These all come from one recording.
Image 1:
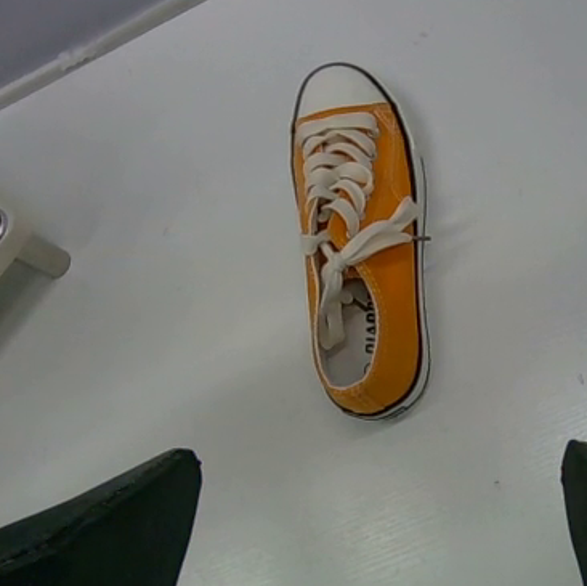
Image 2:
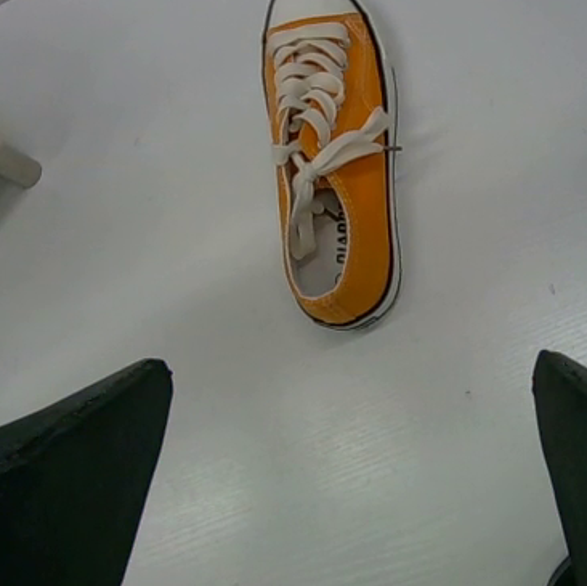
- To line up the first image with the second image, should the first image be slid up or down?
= up
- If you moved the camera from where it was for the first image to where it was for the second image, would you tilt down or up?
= down
